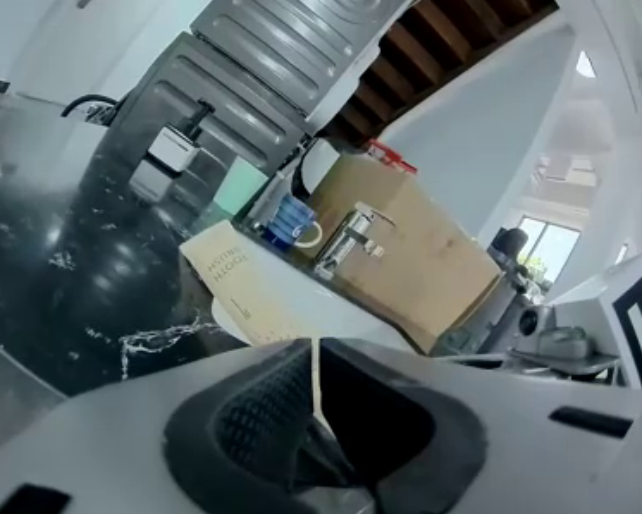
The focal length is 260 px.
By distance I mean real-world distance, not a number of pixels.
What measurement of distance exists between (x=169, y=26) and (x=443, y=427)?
3.38m

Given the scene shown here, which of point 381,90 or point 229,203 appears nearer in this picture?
point 229,203

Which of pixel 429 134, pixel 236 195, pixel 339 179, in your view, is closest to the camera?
pixel 236 195

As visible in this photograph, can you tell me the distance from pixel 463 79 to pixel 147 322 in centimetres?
225.5

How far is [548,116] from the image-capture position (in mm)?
882

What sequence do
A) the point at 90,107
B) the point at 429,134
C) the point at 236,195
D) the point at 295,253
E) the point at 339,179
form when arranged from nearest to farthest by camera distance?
1. the point at 236,195
2. the point at 295,253
3. the point at 339,179
4. the point at 90,107
5. the point at 429,134

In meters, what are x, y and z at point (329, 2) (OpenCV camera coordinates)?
(0.033, -0.791, 0.580)

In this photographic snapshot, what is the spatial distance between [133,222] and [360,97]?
2199 mm

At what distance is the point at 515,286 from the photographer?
4.284ft

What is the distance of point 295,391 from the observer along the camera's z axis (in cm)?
9.3

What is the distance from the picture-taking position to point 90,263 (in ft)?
0.38

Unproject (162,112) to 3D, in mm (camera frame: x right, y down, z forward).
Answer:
(-464, -407, 606)

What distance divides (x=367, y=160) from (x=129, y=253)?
747 millimetres

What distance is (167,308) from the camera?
142 mm

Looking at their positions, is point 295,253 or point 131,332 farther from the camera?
point 295,253

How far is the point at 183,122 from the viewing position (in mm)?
376

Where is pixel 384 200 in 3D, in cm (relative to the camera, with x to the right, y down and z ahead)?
(15.7, -13.7, 61.6)

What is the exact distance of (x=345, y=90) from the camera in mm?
761

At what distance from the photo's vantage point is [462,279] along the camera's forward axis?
75.4 cm

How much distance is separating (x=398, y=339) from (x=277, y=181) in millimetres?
566

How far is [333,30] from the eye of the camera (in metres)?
0.62

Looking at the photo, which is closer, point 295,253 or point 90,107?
point 295,253

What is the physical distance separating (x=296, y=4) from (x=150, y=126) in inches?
23.06
